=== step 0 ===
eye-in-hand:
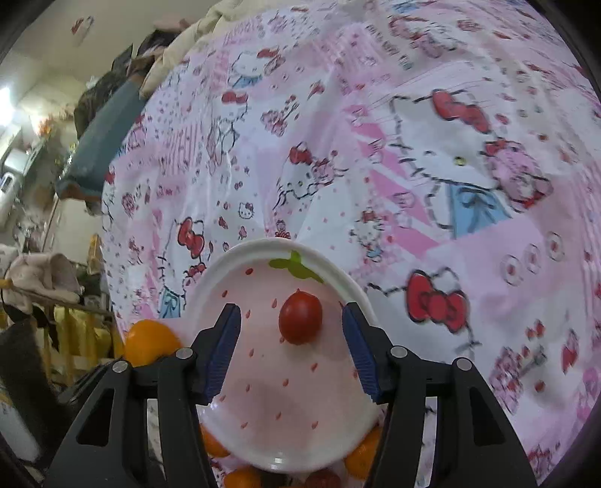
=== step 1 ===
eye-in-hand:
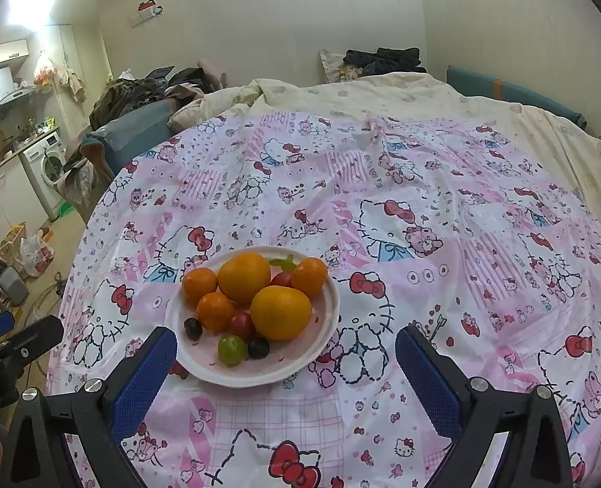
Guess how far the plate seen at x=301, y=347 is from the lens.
The plate seen at x=301, y=347 appears at a camera distance of 25.1 cm.

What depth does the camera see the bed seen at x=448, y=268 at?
In this image, the depth of the bed seen at x=448, y=268 is roughly 29.3 cm.

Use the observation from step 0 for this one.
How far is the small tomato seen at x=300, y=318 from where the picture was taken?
The photo places the small tomato seen at x=300, y=318 at a depth of 15.5 cm.

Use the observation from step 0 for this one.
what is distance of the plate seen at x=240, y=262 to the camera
The plate seen at x=240, y=262 appears at a camera distance of 20.3 cm.

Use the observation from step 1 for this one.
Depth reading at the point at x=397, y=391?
The camera sees the point at x=397, y=391 at a depth of 20.2 cm.

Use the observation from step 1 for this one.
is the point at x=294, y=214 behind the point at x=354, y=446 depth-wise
yes

